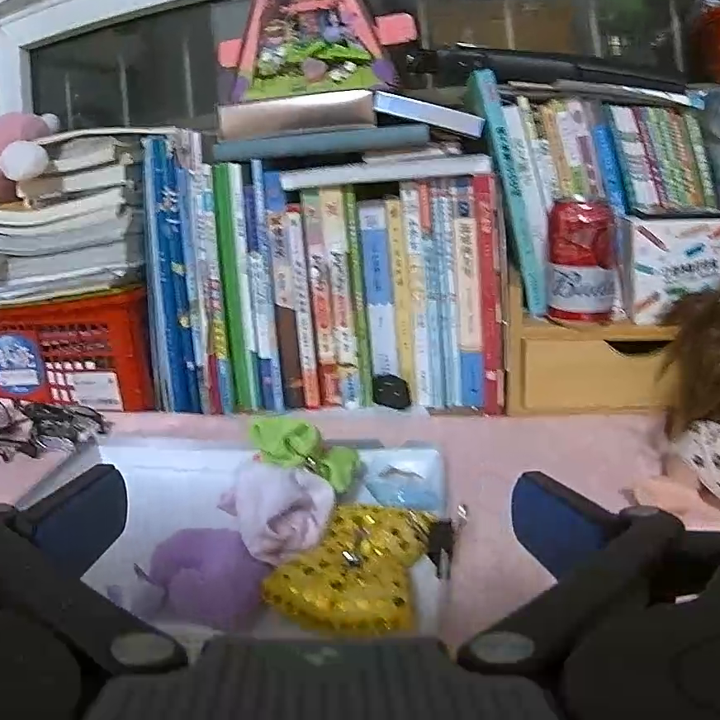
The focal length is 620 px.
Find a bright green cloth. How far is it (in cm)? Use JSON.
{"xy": [292, 444], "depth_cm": 40.5}
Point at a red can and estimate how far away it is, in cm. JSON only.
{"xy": [581, 258], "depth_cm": 50.9}
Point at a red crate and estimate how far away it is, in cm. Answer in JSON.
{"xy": [54, 351], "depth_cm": 65.1}
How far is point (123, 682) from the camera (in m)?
0.049
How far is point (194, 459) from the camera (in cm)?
50.1
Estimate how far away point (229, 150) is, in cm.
59.4
